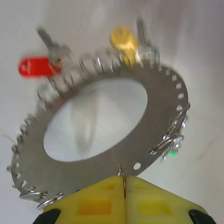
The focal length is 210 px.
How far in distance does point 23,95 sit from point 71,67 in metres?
0.059

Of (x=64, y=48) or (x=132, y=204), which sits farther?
(x=64, y=48)

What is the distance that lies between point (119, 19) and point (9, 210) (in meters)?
0.226

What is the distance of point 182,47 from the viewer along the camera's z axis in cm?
20.8

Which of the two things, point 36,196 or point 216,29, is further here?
point 216,29

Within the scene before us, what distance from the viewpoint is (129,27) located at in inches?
8.60

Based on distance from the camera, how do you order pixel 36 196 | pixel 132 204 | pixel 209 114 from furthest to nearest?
pixel 209 114
pixel 36 196
pixel 132 204

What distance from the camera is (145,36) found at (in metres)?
0.215

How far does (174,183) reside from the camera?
192 mm

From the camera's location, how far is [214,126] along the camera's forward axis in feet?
0.635

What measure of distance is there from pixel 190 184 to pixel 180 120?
0.077 m

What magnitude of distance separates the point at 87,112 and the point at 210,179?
135 millimetres

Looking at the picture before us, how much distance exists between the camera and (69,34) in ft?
0.745

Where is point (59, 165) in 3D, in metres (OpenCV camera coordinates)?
(-0.043, 0.044, 0.175)

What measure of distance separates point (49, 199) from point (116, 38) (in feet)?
0.529

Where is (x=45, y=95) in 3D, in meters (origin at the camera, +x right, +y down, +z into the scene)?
(-0.069, -0.017, 0.221)

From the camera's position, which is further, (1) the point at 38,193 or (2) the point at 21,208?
(2) the point at 21,208

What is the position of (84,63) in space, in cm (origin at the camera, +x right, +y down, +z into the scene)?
(-2.8, -5.1, 22.0)

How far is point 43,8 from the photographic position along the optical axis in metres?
0.236

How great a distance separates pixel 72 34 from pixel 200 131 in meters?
0.165

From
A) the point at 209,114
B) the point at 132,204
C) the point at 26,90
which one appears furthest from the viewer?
the point at 26,90

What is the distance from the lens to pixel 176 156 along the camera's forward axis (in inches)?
7.68

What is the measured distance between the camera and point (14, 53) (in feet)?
0.767
